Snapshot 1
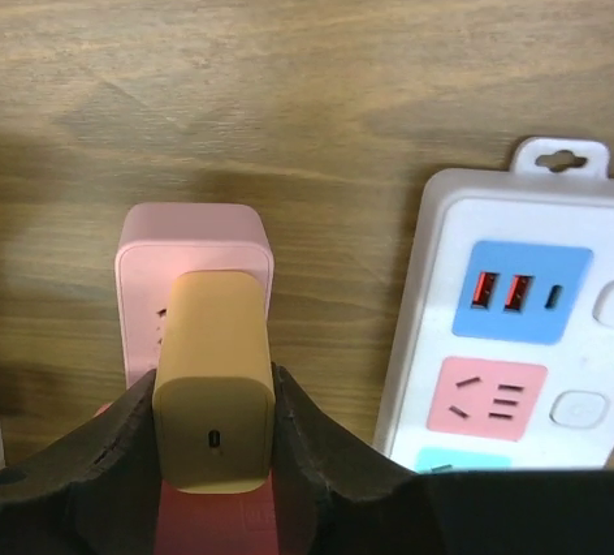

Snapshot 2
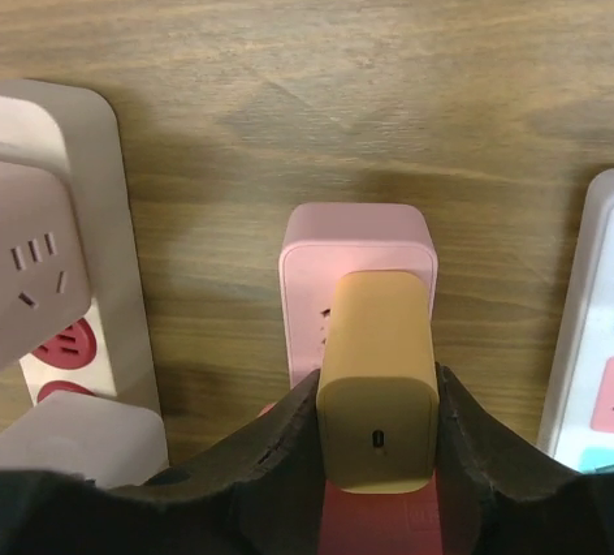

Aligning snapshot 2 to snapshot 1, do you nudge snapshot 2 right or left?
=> left
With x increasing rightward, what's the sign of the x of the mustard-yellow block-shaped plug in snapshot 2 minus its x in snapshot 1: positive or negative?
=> positive
